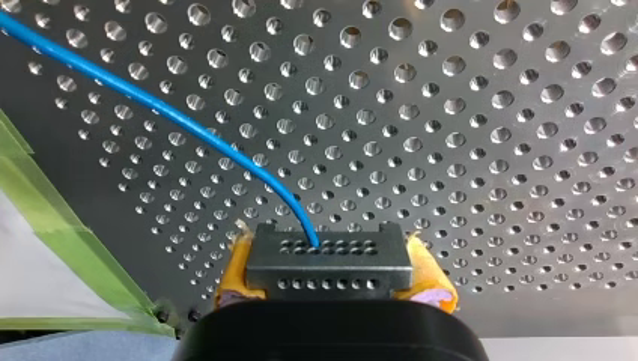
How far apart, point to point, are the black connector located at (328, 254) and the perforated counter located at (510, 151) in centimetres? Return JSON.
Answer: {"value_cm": 14.1}
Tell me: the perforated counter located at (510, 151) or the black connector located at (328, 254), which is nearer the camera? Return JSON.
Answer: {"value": "black connector"}
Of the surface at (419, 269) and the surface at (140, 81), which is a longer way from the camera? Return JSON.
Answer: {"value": "surface at (140, 81)"}
